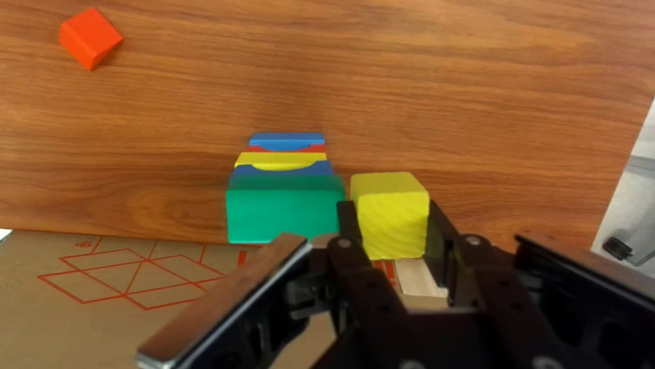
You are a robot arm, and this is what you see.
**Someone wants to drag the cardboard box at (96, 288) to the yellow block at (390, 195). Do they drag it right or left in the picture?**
Right.

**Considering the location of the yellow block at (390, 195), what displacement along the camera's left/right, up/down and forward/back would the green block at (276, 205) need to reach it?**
2.0 inches to the right, 0.2 inches up, 1.3 inches back.

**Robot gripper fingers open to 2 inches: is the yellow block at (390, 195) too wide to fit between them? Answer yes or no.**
No.

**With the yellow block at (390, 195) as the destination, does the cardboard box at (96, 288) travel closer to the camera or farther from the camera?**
Closer.

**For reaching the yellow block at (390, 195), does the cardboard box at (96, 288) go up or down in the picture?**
Up.

